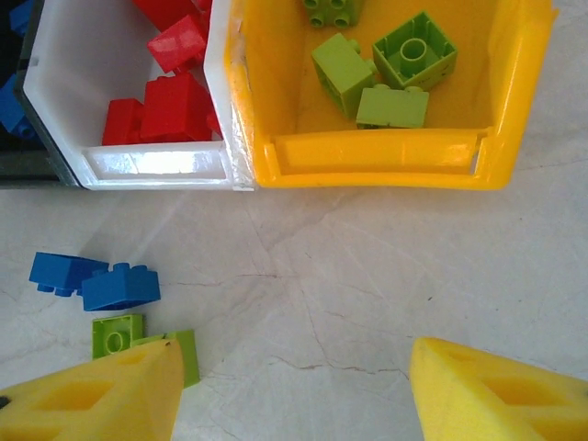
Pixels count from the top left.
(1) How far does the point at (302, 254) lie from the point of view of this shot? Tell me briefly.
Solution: Maybe 0.209m.
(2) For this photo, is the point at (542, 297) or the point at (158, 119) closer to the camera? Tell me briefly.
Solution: the point at (542, 297)
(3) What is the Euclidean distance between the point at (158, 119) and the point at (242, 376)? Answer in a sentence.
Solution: It's about 0.159m.
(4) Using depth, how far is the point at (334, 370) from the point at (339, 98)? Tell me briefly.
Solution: roughly 0.149m
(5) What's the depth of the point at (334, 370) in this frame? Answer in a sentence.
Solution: I'd estimate 0.191m.
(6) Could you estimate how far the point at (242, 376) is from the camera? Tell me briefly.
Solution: 0.206m.
